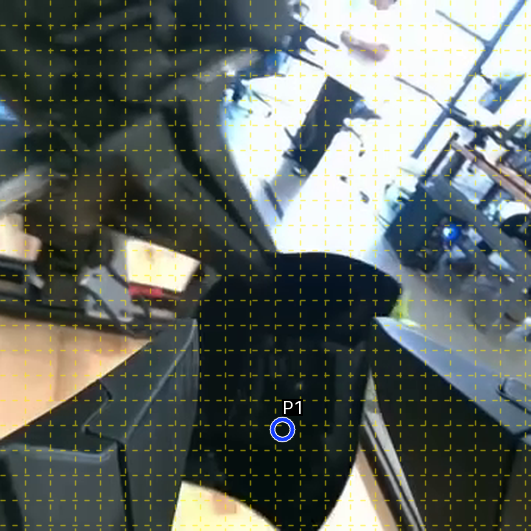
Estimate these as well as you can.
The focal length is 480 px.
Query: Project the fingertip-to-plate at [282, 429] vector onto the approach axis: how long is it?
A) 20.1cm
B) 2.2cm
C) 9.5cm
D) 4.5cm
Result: D
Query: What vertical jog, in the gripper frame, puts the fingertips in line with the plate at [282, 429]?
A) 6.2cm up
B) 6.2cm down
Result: B
